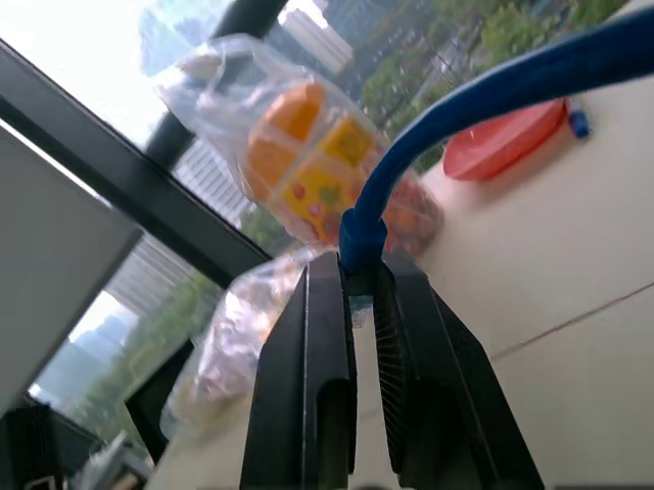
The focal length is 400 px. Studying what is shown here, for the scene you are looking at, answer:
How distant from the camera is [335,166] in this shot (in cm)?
38.3

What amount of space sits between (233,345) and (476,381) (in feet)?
1.70

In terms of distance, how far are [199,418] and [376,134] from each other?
0.44 meters

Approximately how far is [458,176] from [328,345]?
371 mm

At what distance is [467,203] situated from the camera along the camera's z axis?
1.316 ft

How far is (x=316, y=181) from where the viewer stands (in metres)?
0.38

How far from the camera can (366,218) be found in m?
0.08

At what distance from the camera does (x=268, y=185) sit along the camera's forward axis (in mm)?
382

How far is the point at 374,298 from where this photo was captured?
0.09 m

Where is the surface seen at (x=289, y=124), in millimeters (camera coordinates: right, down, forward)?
(-31, -114, 380)

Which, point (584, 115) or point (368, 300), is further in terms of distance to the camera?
point (584, 115)

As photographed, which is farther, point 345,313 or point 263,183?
point 263,183

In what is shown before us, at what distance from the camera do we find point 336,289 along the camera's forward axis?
7.8 cm

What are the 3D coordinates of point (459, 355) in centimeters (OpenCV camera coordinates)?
(2.2, 1.8, 6.6)

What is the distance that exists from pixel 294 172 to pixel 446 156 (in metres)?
0.17

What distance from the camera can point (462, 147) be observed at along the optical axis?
419 millimetres

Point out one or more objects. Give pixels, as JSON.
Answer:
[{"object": "thin bright blue Ethernet cable", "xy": [449, 112]}]

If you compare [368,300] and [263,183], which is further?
[263,183]
